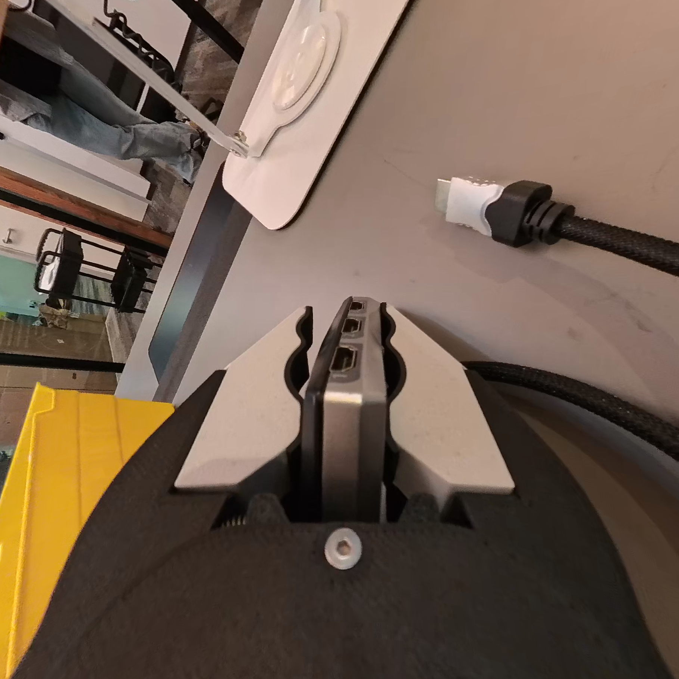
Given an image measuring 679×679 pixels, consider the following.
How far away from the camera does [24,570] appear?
15.7cm

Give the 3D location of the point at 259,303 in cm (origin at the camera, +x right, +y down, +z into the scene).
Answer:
(-6.3, -2.9, 24.0)

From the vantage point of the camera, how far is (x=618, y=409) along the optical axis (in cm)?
8.7

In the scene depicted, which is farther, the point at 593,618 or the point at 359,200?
the point at 359,200

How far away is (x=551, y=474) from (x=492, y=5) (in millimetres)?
211

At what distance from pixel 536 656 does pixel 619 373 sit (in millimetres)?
90

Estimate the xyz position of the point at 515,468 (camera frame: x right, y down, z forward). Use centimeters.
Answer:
(3.8, 2.8, 6.4)

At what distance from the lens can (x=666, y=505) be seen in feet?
0.270

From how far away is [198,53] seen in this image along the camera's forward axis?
3.018 m

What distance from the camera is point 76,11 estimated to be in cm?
15.0

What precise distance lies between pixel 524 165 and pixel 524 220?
0.121 feet

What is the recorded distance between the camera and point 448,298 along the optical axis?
0.446 ft

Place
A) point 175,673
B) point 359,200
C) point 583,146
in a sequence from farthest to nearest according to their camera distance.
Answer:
1. point 359,200
2. point 583,146
3. point 175,673

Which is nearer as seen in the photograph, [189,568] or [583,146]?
[189,568]

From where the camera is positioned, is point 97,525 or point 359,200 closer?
point 97,525

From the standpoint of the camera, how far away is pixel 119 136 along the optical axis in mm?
1624

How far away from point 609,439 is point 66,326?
14.262 feet

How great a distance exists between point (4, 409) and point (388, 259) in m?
3.417

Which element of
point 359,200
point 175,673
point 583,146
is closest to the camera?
point 175,673

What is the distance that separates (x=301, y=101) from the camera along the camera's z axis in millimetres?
228

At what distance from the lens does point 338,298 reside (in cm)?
18.2

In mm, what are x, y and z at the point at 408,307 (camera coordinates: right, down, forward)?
(35, -16, 149)

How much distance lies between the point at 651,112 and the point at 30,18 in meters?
2.342
